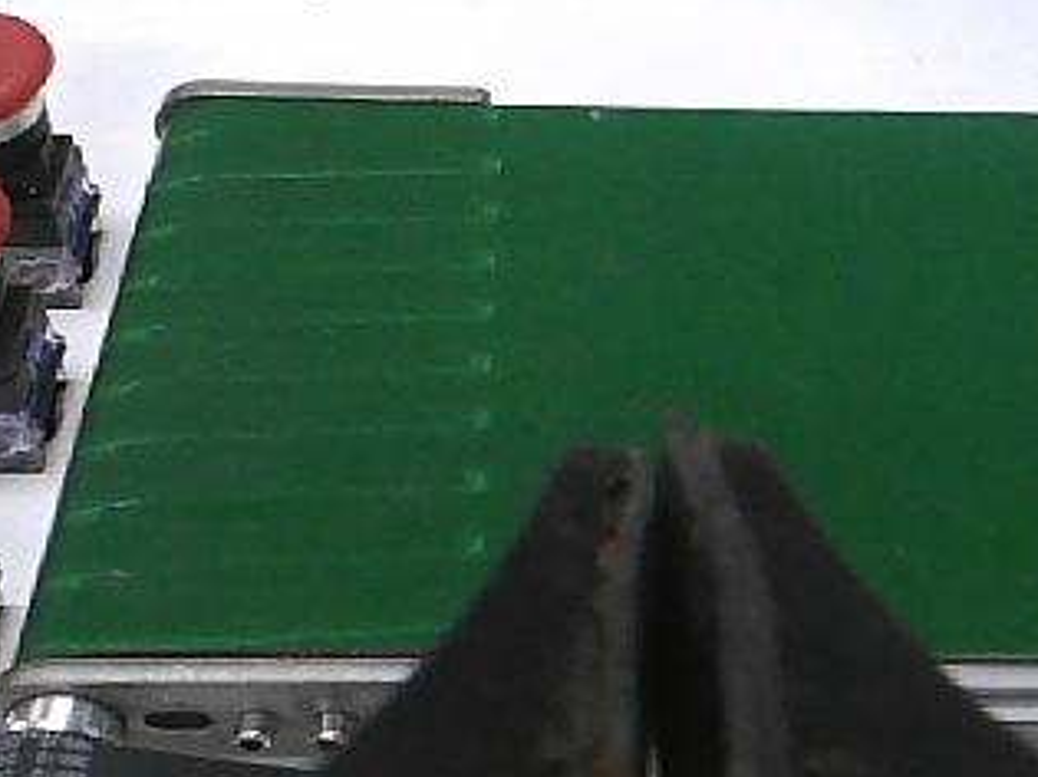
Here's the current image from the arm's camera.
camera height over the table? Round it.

~0.33 metres.

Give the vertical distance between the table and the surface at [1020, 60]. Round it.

~0.00 metres.

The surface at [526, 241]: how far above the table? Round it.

~0.07 metres.

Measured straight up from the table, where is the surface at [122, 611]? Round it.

~0.07 metres.

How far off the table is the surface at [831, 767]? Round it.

~0.26 metres.

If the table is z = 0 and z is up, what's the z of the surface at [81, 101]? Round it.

~0.00 metres.

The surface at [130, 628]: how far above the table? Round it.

~0.07 metres.

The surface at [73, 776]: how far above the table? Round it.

~0.07 metres.

